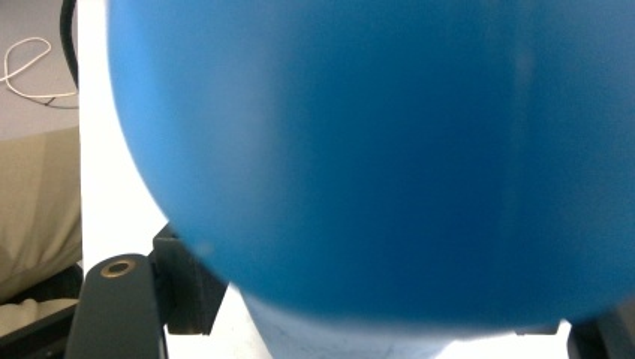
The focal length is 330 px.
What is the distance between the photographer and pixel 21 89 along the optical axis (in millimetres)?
1306

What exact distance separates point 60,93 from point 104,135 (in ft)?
4.588

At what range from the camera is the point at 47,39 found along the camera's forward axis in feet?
4.914

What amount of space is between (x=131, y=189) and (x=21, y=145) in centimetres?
27.1

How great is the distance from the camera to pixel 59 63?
4.594ft

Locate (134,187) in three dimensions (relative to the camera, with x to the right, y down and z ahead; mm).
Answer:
(-119, 6, 211)

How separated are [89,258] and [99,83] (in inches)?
6.24

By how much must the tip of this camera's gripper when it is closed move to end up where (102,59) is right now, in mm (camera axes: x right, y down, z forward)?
(-197, -112, 172)

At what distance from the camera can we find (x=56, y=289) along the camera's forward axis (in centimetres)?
38.7

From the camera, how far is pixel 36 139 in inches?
14.81

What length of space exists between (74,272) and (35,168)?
135 millimetres

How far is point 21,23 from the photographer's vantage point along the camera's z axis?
1.568 metres

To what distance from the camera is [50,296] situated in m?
0.383

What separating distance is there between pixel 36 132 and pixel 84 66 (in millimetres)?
1211

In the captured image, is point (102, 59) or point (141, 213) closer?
point (141, 213)

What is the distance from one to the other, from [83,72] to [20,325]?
8.49 inches

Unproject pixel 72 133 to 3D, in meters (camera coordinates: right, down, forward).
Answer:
(-0.298, -0.055, 0.395)

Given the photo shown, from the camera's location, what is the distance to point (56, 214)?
14.10 inches

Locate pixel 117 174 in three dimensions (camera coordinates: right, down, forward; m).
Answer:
(-0.133, -0.003, 0.217)

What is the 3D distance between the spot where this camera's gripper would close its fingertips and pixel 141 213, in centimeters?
14.6

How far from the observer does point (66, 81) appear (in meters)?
1.332
